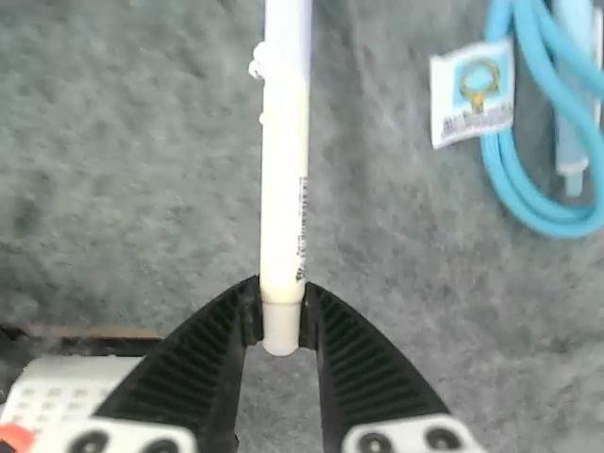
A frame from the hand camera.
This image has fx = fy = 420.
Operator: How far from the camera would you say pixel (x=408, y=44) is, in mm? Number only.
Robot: 141
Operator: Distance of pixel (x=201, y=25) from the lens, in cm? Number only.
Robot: 13.9
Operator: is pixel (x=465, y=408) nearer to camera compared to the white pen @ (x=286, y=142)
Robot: no
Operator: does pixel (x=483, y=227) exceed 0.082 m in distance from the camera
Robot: yes
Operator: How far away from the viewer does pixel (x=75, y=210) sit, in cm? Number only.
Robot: 16.5
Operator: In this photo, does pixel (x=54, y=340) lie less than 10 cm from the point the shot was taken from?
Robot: no
